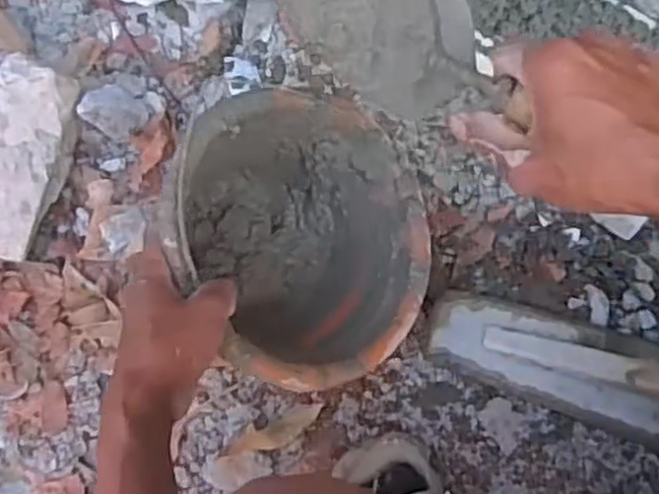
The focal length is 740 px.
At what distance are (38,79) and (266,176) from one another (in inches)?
10.12

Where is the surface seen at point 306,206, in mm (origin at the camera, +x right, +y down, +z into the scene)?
(-24, -44, 791)

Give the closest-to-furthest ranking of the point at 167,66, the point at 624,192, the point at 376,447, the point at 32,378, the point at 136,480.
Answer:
the point at 624,192 → the point at 136,480 → the point at 376,447 → the point at 32,378 → the point at 167,66

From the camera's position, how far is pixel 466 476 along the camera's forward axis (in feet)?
2.41

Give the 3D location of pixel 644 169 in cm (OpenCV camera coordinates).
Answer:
(16.2, -4.0, 37.4)

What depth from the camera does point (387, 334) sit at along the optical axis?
2.275ft

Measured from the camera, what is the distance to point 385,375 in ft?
2.55

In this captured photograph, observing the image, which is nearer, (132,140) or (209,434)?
(209,434)

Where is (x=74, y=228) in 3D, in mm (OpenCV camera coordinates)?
(-287, -21, 850)

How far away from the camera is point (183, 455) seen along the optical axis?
0.77 m

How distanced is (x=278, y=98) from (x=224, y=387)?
1.011 ft

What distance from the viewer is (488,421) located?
0.76 meters

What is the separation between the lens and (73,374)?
0.81 m

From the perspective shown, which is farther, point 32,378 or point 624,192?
point 32,378

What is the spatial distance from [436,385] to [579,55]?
0.46 metres

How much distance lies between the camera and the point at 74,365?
2.674ft

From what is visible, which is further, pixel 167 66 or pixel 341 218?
pixel 167 66

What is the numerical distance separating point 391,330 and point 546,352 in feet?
0.59

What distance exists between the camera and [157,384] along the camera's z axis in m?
0.50

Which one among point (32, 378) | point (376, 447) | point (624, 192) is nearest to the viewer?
point (624, 192)

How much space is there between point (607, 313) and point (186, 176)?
490mm

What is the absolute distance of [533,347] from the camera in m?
0.76

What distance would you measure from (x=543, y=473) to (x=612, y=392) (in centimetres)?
11.4
